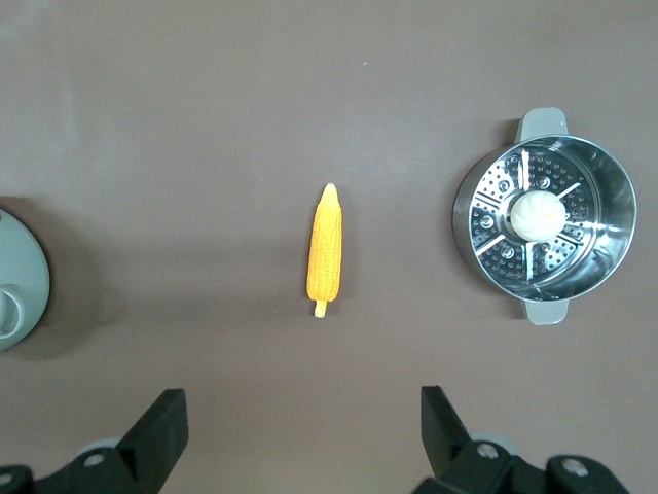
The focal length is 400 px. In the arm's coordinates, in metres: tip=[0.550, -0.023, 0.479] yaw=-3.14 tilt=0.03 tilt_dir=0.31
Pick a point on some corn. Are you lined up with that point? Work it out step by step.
Corn: at (323, 280)
Spot straight below the gripper: (329, 252)
Error right in the picture ≈ -0.009 m
Error up in the picture ≈ -0.042 m
Picture right, in the arm's axes = (cos(yaw), sin(yaw)) = (cos(-3.14), sin(-3.14)) = (-1.000, -0.002)
Picture up, in the arm's axes = (-sin(yaw), cos(yaw)) = (0.002, -1.000)
Move = error right × picture right + error up × picture up = -0.009 × (-1.000, -0.002) + (-0.042) × (0.002, -1.000) = (0.009, 0.042) m
New position = tip + move = (0.550, -0.023) + (0.009, 0.042) = (0.559, 0.019) m
Length of the move = √(0.009² + 0.042²) = 0.043 m
Lined up (within 0.02 m)? 0.043 ≥ 0.02, so no
